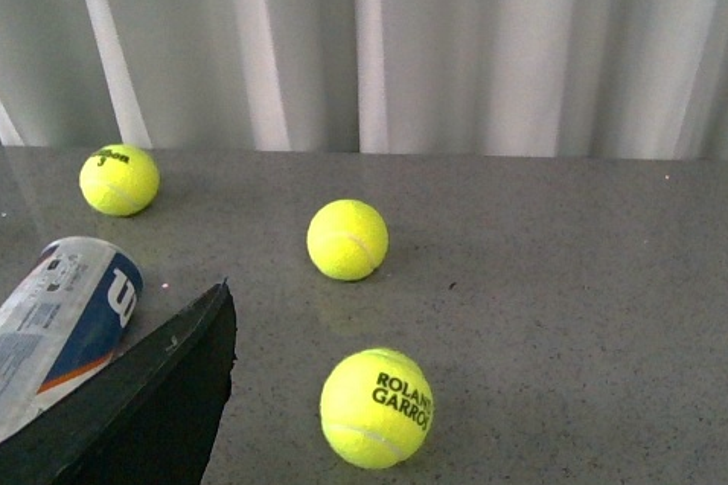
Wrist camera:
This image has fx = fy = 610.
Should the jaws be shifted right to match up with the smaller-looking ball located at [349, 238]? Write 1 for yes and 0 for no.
0
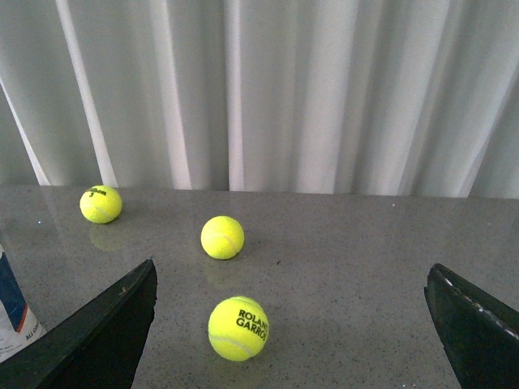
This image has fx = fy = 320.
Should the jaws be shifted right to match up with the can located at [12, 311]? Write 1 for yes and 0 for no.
0
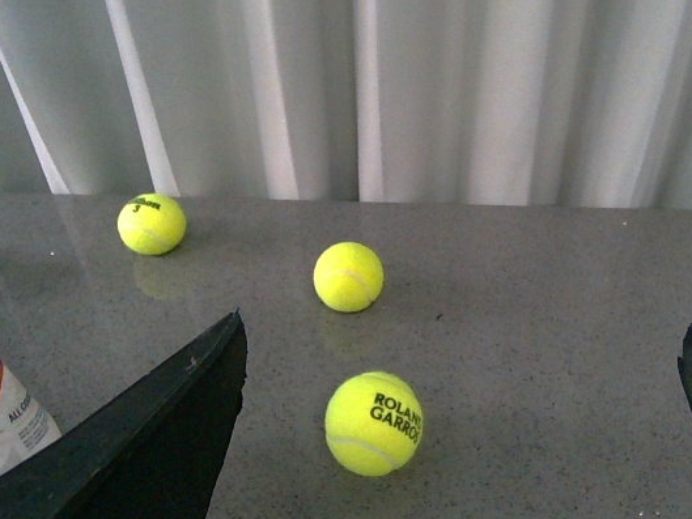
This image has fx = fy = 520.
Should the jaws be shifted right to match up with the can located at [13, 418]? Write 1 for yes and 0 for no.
0
